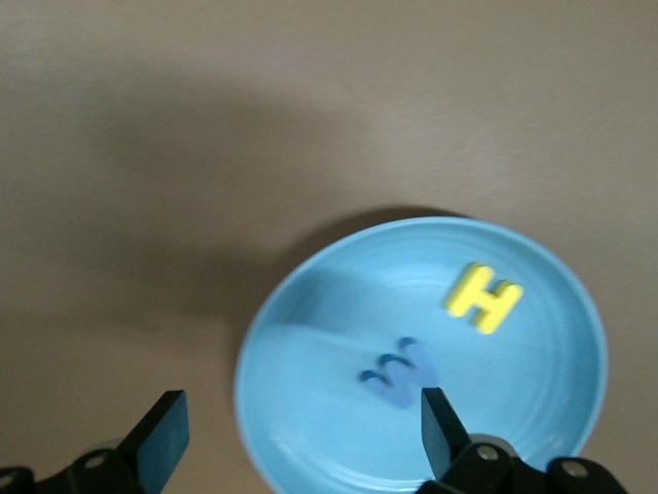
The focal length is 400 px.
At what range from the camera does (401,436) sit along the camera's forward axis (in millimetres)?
241

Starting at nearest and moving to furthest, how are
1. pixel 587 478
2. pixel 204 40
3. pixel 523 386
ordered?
pixel 587 478, pixel 204 40, pixel 523 386

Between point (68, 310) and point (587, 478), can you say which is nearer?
point (587, 478)

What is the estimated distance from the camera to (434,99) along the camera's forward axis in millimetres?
198

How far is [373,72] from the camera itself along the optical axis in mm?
193

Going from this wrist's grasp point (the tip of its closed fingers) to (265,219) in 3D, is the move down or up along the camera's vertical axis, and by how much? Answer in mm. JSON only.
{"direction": "up", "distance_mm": 75}

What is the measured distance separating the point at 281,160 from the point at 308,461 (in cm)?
17.5

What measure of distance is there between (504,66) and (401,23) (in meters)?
0.06

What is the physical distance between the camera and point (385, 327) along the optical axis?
0.22 m

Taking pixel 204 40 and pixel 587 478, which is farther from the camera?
pixel 204 40

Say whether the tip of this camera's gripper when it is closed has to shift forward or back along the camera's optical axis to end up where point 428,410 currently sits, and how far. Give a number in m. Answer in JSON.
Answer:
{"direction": "back", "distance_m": 0.028}

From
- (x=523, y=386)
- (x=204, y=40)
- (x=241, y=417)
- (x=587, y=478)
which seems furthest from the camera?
(x=523, y=386)

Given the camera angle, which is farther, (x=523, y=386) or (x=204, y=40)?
(x=523, y=386)

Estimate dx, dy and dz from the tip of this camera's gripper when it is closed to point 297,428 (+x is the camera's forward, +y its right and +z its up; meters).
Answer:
(0.067, -0.009, -0.045)

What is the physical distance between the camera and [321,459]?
0.778ft

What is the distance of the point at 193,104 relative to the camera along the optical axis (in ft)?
0.63

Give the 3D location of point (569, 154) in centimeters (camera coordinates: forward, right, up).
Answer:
(20.8, 12.5, 4.9)

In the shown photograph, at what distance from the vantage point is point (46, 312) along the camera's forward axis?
216mm

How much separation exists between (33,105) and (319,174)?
142 mm

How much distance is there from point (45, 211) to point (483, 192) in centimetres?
22.8

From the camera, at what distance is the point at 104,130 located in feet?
0.64

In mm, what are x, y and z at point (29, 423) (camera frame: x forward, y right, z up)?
(233, -179, -103)

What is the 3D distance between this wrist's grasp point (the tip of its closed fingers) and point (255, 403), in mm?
63

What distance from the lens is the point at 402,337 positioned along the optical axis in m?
0.23

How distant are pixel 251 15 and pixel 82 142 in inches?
4.05

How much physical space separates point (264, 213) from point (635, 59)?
0.20 metres

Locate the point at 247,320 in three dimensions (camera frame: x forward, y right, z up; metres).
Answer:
(0.222, -0.047, -0.040)
